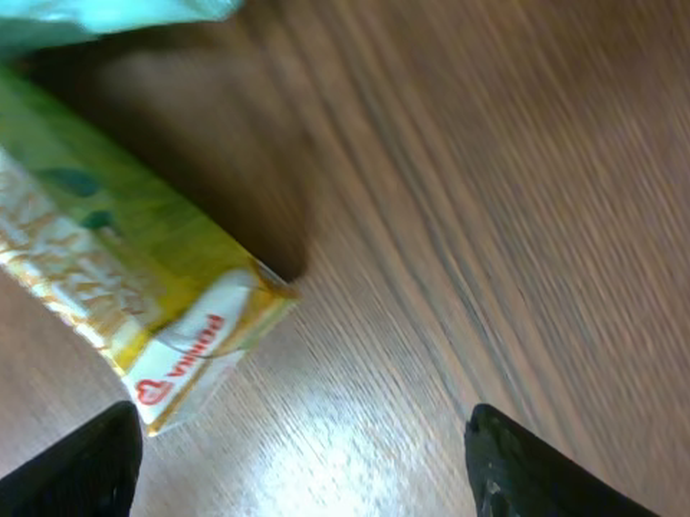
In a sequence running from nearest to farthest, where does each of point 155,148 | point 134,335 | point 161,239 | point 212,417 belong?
point 134,335
point 161,239
point 155,148
point 212,417

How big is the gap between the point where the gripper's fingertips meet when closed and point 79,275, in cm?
7.1

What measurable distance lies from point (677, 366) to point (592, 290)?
0.037 m

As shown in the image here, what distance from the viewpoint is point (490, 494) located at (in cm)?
8.6

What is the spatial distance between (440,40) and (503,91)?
2.4cm

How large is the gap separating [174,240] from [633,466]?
174mm

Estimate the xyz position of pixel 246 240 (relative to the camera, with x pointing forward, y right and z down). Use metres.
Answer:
(0.168, -0.036, -0.007)

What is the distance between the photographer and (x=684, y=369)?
0.160 m

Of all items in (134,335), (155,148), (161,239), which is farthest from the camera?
(155,148)

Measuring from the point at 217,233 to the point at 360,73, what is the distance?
0.231ft

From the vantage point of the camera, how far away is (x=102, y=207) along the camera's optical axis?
0.129 m

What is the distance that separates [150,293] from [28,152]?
54mm

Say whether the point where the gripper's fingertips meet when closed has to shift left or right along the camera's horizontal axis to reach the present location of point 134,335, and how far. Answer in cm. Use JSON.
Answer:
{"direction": "left", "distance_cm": 4.5}

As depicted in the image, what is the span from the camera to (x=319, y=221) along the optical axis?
0.531ft

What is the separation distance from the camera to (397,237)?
0.524 ft

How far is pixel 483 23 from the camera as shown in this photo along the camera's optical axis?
138 mm

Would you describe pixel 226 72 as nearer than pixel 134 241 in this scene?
No

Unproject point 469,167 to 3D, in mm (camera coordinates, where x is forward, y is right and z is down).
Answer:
(150, 38, -29)

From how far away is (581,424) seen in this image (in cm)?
17.0

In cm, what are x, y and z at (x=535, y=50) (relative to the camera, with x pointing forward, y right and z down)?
(13.8, 5.4, -6.0)

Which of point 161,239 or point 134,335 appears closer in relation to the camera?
point 134,335

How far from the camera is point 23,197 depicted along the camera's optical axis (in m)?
0.118

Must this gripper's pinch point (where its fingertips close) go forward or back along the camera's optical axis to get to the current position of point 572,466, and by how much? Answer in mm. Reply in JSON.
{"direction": "back", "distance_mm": 23}

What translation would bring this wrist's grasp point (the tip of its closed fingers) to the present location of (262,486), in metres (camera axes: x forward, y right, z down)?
(0.106, -0.027, 0.065)

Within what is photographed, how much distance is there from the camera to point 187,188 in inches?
6.50

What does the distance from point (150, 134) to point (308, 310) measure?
0.086m
